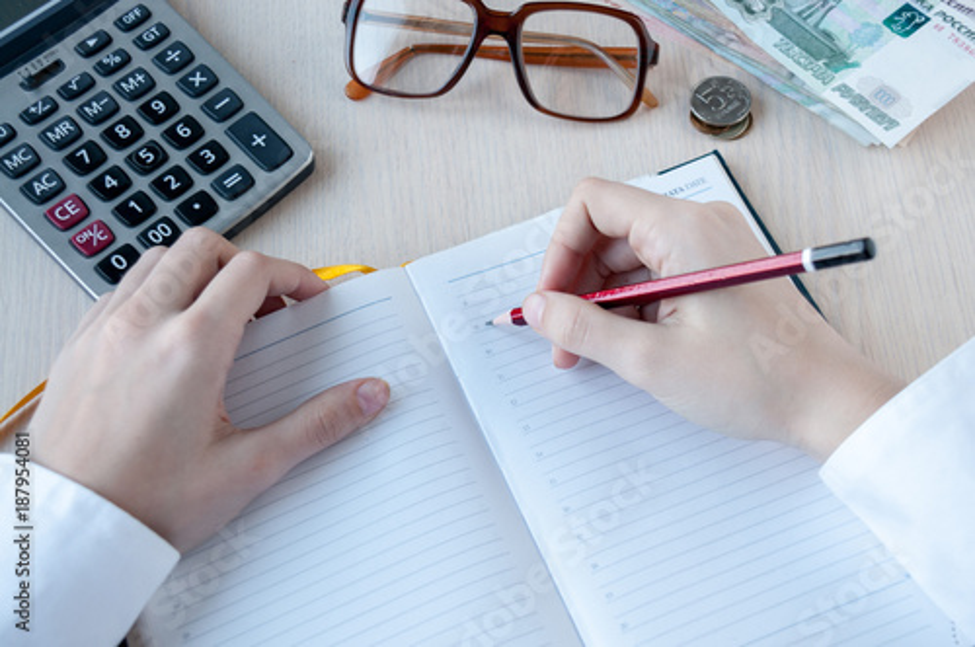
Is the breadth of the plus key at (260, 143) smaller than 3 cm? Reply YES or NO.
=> YES
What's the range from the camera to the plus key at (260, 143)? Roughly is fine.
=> 51 cm
